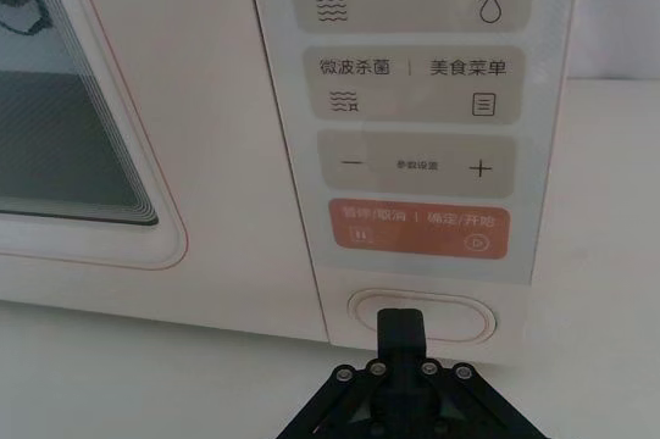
What's the end-to-end length of the orange-pink key at x=423, y=229? Roughly is fine. Answer: 2 inches
Range to the orange-pink key at x=423, y=229? Roughly is fine. Answer: 6 inches
distance camera the button at x=455, y=321
Roughly is fine. Answer: 7 inches
